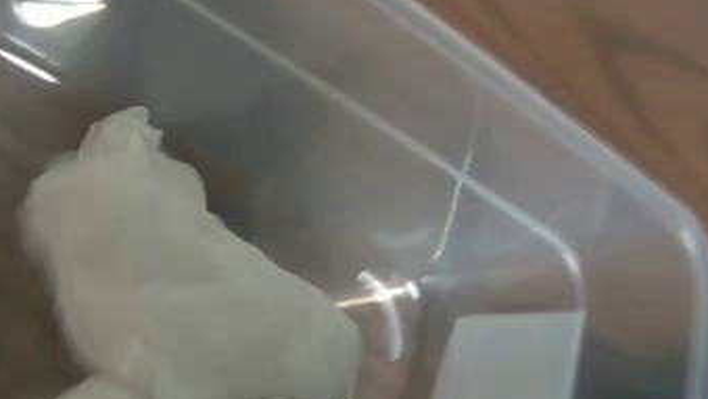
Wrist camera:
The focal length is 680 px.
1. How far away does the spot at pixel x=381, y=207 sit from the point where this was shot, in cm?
Seen from the camera, the spot at pixel x=381, y=207 lies at a depth of 24.1 centimeters.
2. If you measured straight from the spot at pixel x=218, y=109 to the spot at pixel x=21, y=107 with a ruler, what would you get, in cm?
The vector from the spot at pixel x=218, y=109 to the spot at pixel x=21, y=107 has a length of 5.9 centimeters.
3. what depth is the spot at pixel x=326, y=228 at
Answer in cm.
The camera depth at the spot at pixel x=326, y=228 is 22.8 centimeters.
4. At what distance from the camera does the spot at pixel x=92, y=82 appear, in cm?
The spot at pixel x=92, y=82 has a depth from the camera of 19.4 centimeters.
